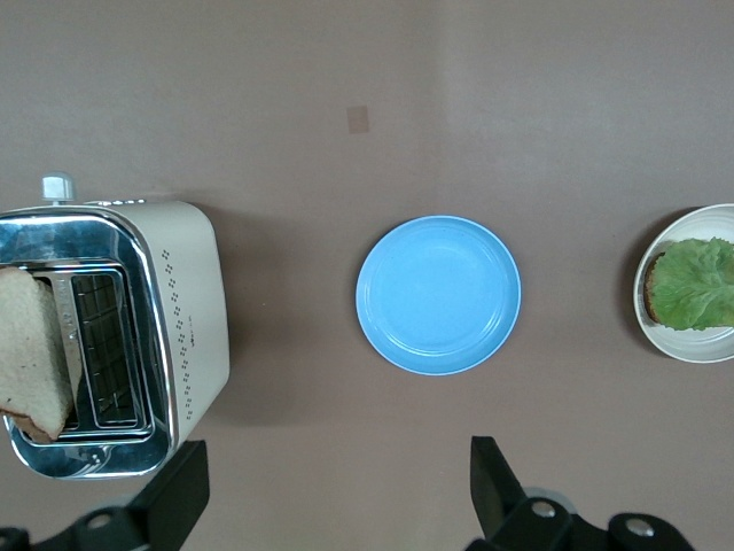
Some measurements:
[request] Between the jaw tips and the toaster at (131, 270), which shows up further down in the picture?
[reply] the jaw tips
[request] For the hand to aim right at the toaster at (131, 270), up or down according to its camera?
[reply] up
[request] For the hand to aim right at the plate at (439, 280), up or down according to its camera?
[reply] up
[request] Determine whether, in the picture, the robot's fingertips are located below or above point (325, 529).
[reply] above
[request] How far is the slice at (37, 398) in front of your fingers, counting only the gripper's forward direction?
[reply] 198 mm
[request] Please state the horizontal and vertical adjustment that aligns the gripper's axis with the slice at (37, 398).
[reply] 267 mm to the left, 54 mm down
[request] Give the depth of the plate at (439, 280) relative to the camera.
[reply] 547 mm
